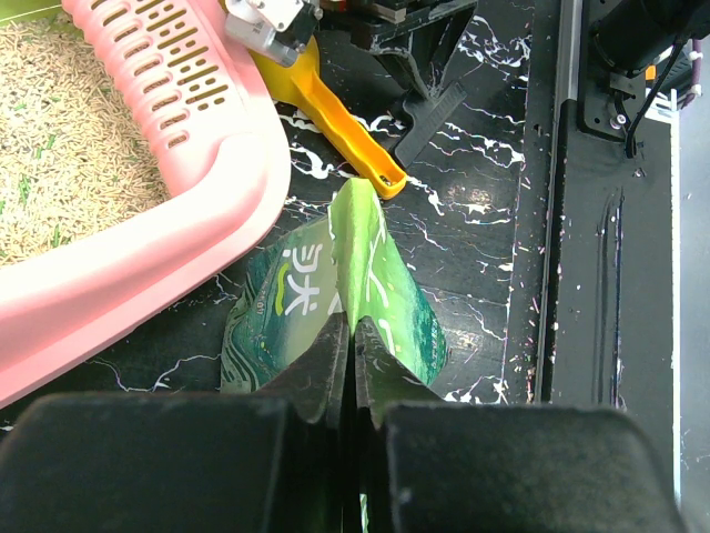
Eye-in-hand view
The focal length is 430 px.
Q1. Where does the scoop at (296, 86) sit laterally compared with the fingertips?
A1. 1.8 in to the left, roughly.

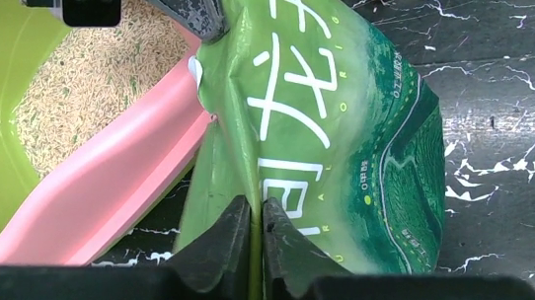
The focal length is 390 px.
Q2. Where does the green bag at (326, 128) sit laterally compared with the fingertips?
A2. 1.1 in to the right, roughly.

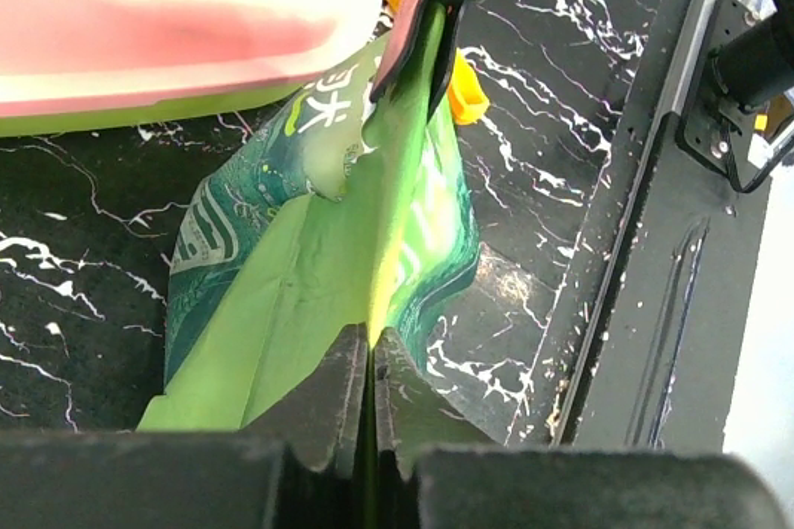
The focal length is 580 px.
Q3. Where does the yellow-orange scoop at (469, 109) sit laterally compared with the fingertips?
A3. 2.4 in to the right, roughly.

